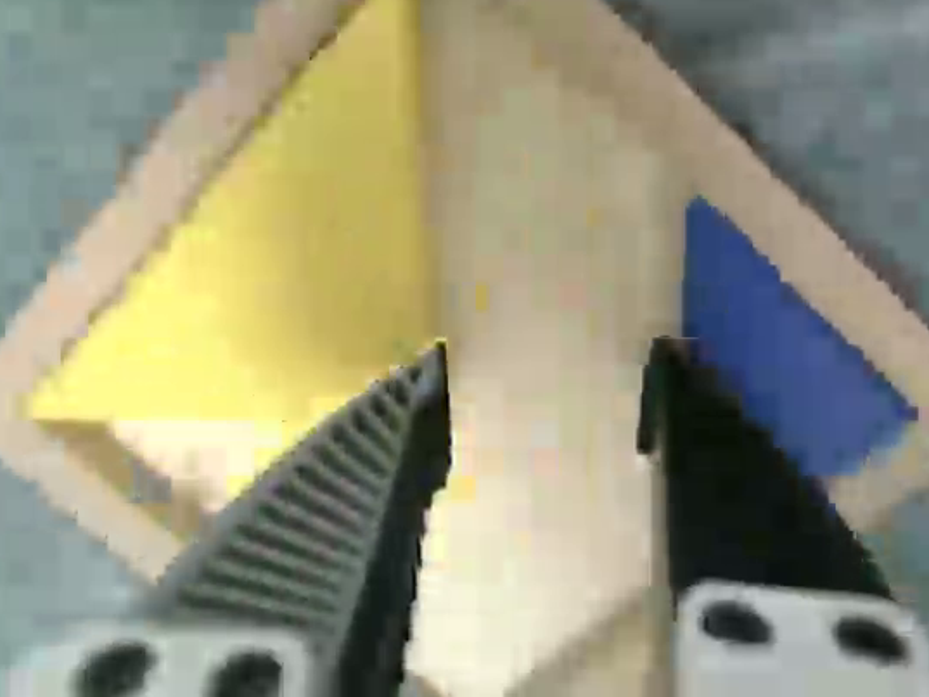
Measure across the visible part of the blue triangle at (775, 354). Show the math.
True size ~ 4.3 cm
Endpoints: (685, 264), (873, 451)
Size in the image = sqrt((873 - 685)**2 + (451 - 264)**2) = 265 px
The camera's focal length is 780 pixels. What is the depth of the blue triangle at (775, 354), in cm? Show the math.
Depth = focal length * true size / size in the image = 780 * 4.3 / 265 = 12.7 cm
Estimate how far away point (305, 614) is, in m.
0.08
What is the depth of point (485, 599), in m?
0.15
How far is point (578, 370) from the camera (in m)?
0.13
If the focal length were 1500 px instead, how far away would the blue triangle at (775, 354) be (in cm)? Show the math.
Depth = focal length * true size / size in the image = 1500 * 4.3 / 265 = 24.3 cm
